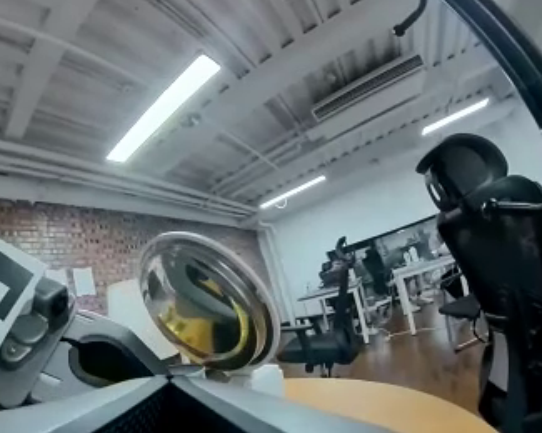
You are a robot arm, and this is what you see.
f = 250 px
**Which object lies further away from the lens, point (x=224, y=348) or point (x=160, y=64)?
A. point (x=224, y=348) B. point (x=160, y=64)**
B

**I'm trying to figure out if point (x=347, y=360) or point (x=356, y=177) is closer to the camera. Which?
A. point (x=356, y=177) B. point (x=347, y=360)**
B

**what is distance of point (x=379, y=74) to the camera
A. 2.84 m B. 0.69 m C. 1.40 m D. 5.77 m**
A

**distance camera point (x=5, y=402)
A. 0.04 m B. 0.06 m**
B

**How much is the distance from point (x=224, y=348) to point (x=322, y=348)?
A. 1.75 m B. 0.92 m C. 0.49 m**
A

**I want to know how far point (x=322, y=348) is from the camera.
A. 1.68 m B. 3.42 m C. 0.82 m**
A

